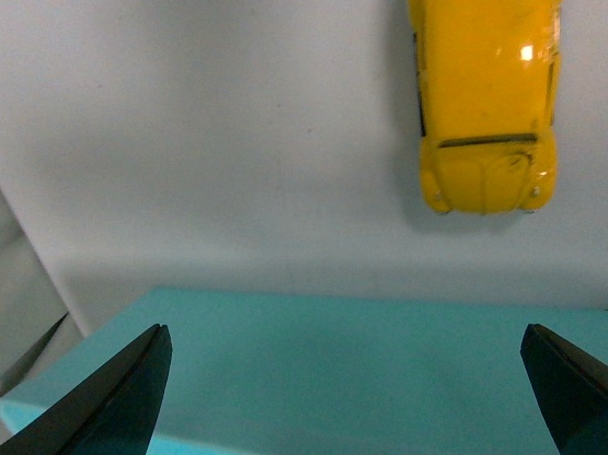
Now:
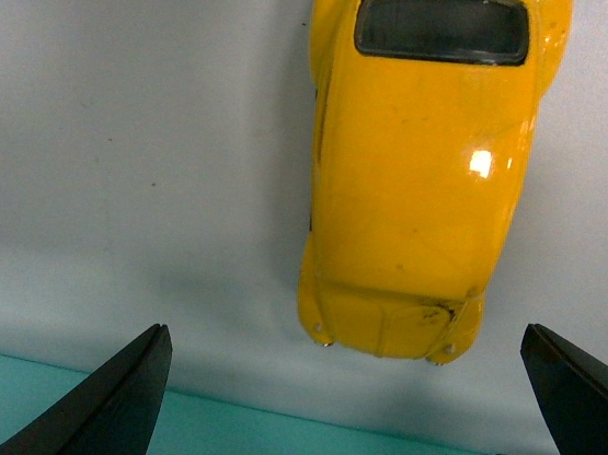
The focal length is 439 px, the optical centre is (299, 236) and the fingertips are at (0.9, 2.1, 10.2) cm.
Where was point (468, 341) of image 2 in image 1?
[549, 186]
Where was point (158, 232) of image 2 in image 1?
[314, 166]
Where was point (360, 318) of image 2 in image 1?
[466, 177]
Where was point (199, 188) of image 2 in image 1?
[341, 125]
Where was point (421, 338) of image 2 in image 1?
[512, 183]
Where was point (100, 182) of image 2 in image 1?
[272, 138]
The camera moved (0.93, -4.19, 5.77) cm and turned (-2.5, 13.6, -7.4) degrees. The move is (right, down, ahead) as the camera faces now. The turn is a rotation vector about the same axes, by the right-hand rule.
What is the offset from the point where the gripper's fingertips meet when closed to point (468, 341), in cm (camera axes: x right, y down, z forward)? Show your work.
Match in image 1: (549, 186)
Lens distortion: small
Without the rotation = (549, 186) rotated by (2.5, -13.6, 7.4) degrees = (431, 196)
Parallax in y = 196 − 341 = -145 px
Pixels from centre = 196 − 236 = -40 px
Depth = (focal length × move down − pixels from centre × move ahead) ÷ parallax = (439 × (-4.19) − (-40) × 5.77) ÷ (-145) = (-1839.41 − (-230.8)) ÷ (-145) = -1608.61 ÷ (-145) = 11.1 cm
Right of the camera = (x − centre x) × depth ÷ focal length = (468 − 299) × 11.1 ÷ 439 = 4.3 cm
Down from the camera = (y − centre y) × depth ÷ focal length = (341 − 236) × 11.1 ÷ 439 = 2.7 cm
Offset = (right, down, depth) − fingertips = (4.3, 2.7, 11.1) − (0.9, 2.1, 10.2) = (3.4, 0.6, 0.9) cm
If I closed now, would that point be between the fingertips? maybe
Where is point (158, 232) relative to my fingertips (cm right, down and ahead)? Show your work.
Match in image 1: (314, 166)
Lens distortion: small
Without the rotation = (314, 166) rotated by (2.5, -13.6, 7.4) degrees = (219, 140)
Parallax in y = 140 − 232 = -92 px
Pixels from centre = 140 − 236 = -96 px
Depth = (focal length × move down − pixels from centre × move ahead) ÷ parallax = (439 × (-4.19) − (-96) × 5.77) ÷ (-92) = (-1839.41 − (-553.92)) ÷ (-92) = -1285.49 ÷ (-92) = 14.0 cm
Right of the camera = (x − centre x) × depth ÷ focal length = (158 − 299) × 14.0 ÷ 439 = -4.5 cm
Down from the camera = (y − centre y) × depth ÷ focal length = (232 − 236) × 14.0 ÷ 439 = -0.1 cm
Offset = (right, down, depth) − fingertips = (-4.5, -0.1, 14.0) − (0.9, 2.1, 10.2) = (-5.4, -2.2, 3.8) cm
If I closed now, would that point be between the fingertips? no
